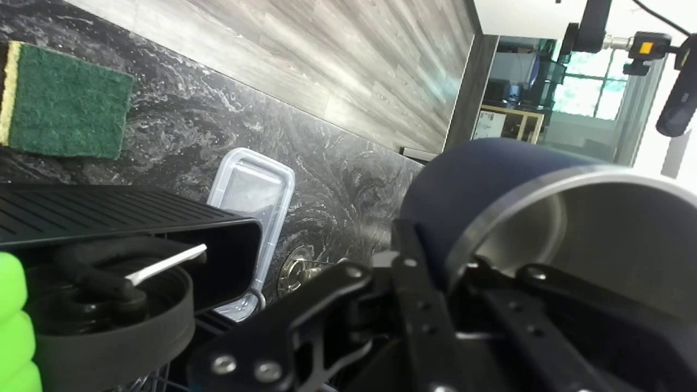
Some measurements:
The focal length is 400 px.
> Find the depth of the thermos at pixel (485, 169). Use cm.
14.3
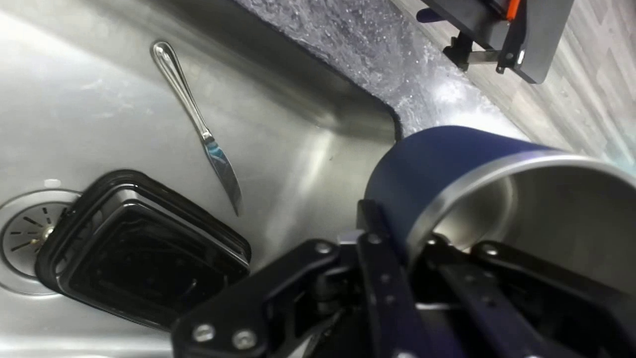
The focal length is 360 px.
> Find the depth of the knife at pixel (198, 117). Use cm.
41.9
